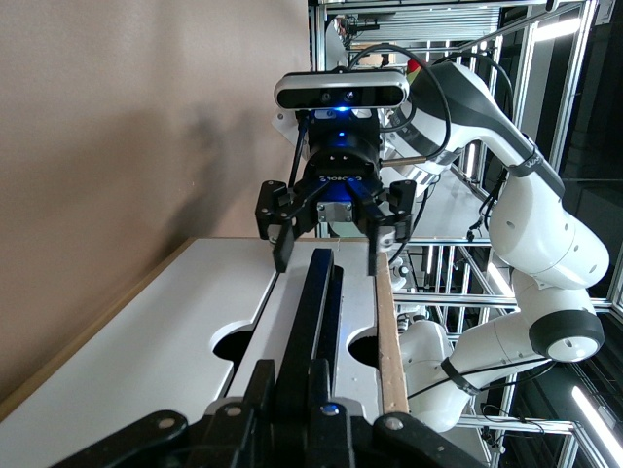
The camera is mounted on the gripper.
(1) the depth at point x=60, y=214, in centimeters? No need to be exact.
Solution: about 24 cm
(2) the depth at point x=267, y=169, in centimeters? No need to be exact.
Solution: about 77 cm
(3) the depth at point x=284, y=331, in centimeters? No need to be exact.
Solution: about 24 cm
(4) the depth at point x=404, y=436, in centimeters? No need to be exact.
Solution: about 10 cm
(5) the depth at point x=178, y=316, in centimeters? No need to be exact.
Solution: about 27 cm
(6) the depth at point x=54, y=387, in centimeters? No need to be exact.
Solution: about 21 cm
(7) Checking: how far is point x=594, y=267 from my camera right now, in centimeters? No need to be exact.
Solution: about 54 cm
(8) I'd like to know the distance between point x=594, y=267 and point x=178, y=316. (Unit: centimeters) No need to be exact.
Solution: about 57 cm
